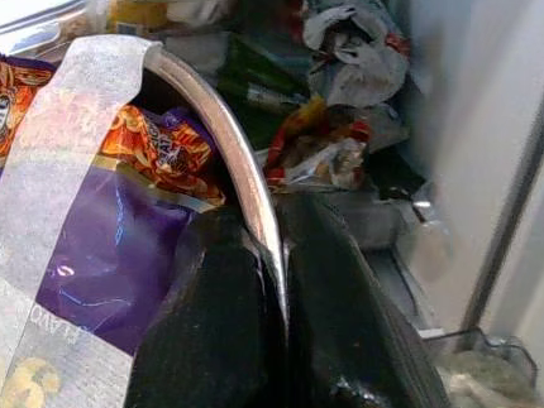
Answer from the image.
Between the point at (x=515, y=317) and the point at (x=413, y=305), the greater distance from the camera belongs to the point at (x=413, y=305).
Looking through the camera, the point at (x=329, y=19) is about 517mm away.
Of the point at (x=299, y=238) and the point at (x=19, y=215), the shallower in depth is the point at (x=299, y=238).
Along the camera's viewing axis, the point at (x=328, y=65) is 537mm out.
